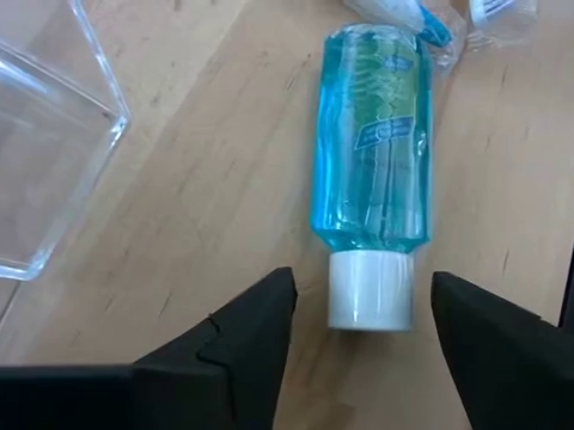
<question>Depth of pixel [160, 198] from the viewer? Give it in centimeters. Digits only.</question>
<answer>11.3</answer>
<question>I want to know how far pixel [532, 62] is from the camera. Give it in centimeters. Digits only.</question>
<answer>14.5</answer>
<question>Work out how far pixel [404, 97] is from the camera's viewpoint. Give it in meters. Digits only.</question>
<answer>0.109</answer>
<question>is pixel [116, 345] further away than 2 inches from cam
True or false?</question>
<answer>True.</answer>
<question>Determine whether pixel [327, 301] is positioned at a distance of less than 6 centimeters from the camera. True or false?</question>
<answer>False.</answer>
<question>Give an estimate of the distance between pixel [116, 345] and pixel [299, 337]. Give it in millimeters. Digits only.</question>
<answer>47</answer>
